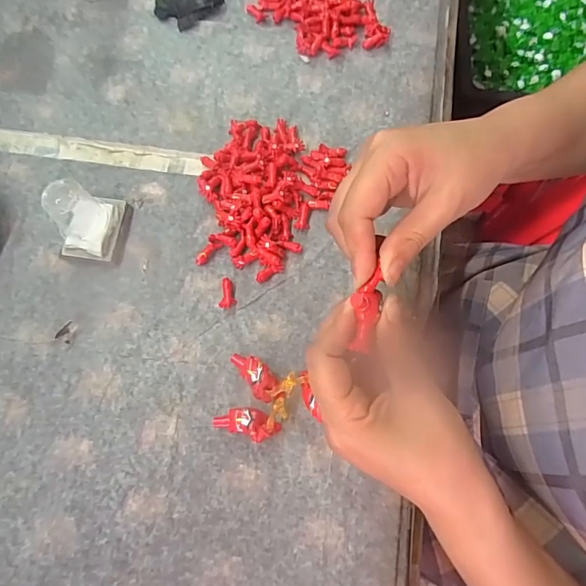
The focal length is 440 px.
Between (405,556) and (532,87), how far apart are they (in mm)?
701

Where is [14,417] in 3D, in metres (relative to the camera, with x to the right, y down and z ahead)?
(-0.187, 0.084, 0.298)

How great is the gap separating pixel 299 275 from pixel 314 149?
11.1cm

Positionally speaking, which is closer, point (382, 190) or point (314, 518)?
point (382, 190)

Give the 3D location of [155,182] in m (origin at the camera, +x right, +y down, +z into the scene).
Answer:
(-0.109, -0.087, 0.351)

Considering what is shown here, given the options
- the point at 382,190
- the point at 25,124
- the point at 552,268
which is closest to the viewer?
the point at 382,190

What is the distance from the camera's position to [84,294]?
0.323 m

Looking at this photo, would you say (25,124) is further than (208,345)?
Yes

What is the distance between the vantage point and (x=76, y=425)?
0.297 m

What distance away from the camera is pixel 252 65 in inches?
15.14

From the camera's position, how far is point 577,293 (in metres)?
0.240

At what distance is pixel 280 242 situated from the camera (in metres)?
0.331

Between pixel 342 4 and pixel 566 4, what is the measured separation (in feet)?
1.830

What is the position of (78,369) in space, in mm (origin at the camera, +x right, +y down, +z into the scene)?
(-149, 53, 308)

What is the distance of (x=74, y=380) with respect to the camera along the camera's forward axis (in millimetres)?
306

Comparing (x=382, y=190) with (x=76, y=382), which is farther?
(x=76, y=382)

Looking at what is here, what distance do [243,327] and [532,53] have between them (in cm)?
67.1

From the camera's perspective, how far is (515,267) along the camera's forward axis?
39.5 cm

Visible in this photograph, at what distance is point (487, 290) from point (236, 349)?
0.231m

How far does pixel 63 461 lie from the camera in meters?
0.290

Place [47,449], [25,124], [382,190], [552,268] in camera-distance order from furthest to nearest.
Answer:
[25,124]
[47,449]
[552,268]
[382,190]

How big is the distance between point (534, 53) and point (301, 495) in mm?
734

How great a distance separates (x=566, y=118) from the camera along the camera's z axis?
26.7cm
